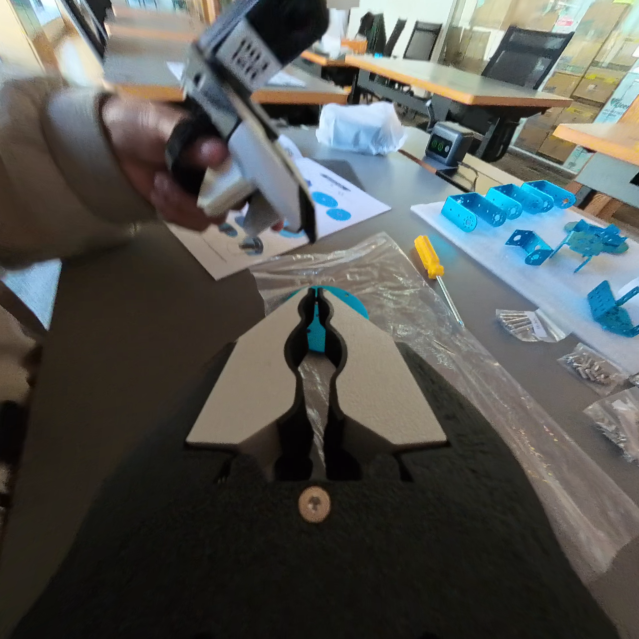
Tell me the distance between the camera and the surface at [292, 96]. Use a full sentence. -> The depth of the surface at [292, 96] is 0.895m.
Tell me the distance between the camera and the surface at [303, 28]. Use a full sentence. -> The depth of the surface at [303, 28] is 0.189m.
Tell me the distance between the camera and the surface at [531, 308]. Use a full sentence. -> The depth of the surface at [531, 308] is 0.284m.
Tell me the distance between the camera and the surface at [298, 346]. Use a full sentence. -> The depth of the surface at [298, 346] is 0.101m.
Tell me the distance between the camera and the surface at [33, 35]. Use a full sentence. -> The depth of the surface at [33, 35] is 2.985m.
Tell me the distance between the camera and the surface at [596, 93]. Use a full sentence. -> The depth of the surface at [596, 93] is 2.817m.
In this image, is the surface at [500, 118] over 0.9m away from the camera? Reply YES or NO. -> YES
